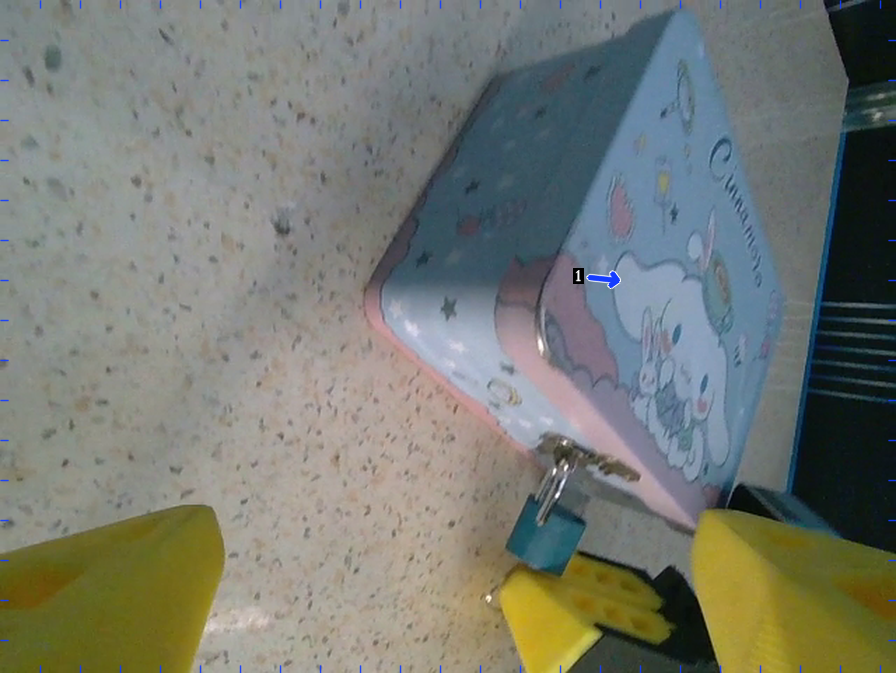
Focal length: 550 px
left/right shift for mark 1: right: 45 mm
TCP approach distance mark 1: 78 mm
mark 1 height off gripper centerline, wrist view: up: 16 mm
